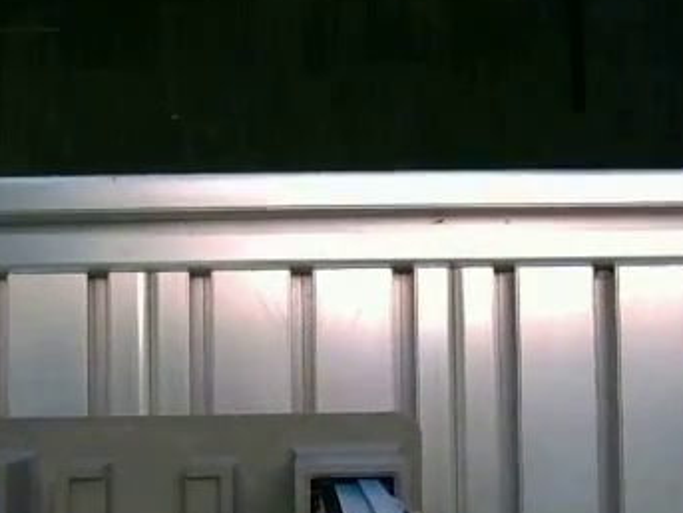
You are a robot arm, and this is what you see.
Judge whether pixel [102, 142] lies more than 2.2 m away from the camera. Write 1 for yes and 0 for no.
0
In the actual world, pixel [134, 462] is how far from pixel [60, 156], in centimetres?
My estimate is 92.6 cm.
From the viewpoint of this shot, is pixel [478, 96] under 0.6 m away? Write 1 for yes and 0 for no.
0
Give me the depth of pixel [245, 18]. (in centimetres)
I'd estimate 116.4 cm.
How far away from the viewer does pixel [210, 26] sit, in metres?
Roughly 1.160 m from the viewpoint.
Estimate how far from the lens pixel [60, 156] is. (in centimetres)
Roughly 112.8 cm from the viewpoint.
